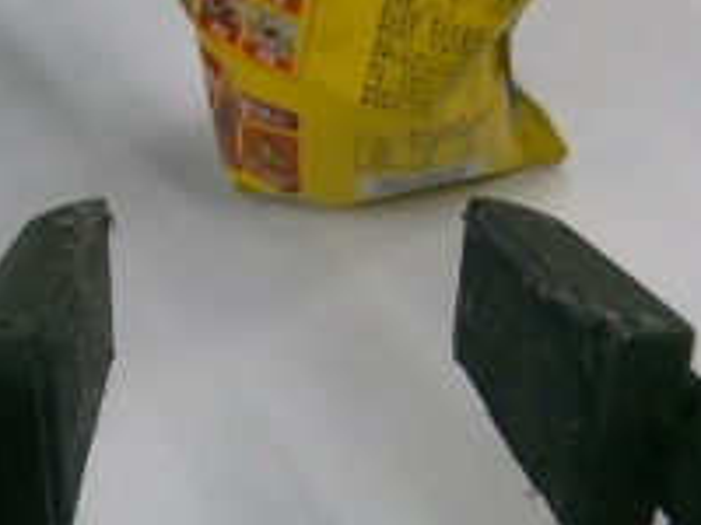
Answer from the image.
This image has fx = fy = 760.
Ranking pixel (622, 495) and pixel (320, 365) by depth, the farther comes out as pixel (320, 365).
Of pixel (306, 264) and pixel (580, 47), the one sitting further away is pixel (580, 47).
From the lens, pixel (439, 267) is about 21.2cm away.
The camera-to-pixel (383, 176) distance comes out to 20.0cm.
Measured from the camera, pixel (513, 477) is 17.7cm away.
